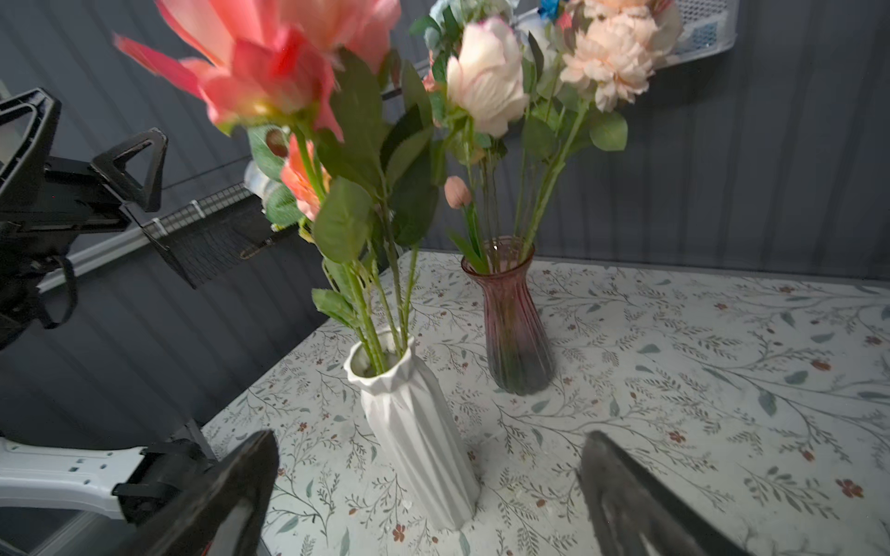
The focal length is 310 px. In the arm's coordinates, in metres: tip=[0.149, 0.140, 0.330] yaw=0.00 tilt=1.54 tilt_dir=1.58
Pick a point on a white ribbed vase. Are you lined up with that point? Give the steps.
White ribbed vase: pixel (414, 423)
Where the gripper would land if lowered vertically: below the image
Error right in the image ≈ -0.061 m
Error up in the image ≈ 0.132 m
Image right, in the arm's axes = (cos(yaw), sin(yaw)) = (cos(0.00), sin(0.00)) = (1.000, 0.000)
Image up, in the arm's axes = (-sin(yaw), cos(yaw)) = (0.000, 1.000)
Move = error right × image right + error up × image up = -0.061 × (1.000, 0.000) + 0.132 × (0.000, 1.000) = (-0.061, 0.132) m
Goal = tip + move = (0.149, 0.140) + (-0.061, 0.132) = (0.088, 0.272) m
Length of the move = √((-0.061)² + 0.132²) = 0.145 m
Lined up (within 0.02 m)? 0.145 ≥ 0.02, so no
